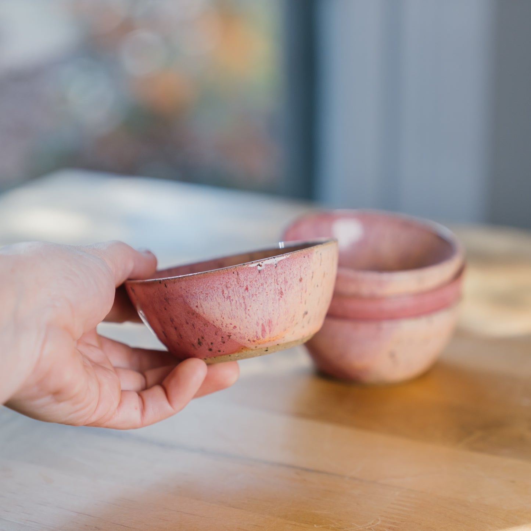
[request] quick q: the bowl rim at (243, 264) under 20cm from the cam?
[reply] No
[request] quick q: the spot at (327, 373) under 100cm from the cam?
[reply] Yes
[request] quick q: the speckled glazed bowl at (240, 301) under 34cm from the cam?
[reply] No
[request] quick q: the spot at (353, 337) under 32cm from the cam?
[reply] No
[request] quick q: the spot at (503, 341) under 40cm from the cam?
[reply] No
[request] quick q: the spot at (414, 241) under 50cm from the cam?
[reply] No
